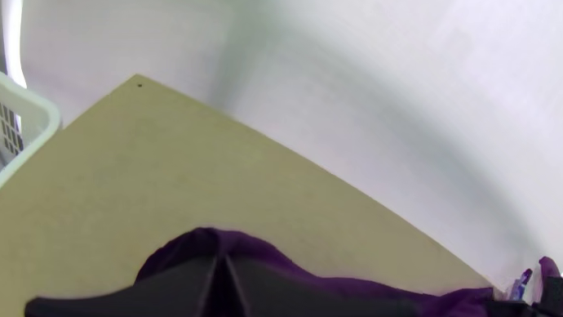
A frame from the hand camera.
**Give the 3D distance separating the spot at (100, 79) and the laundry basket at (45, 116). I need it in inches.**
around 9.3in

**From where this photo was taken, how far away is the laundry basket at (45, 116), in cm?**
around 27.5cm

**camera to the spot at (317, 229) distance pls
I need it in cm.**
around 34.3cm

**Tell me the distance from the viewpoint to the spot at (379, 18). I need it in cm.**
around 37.0cm

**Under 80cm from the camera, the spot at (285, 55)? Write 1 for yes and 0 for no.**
1

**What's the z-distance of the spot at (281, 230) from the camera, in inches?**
around 12.4in

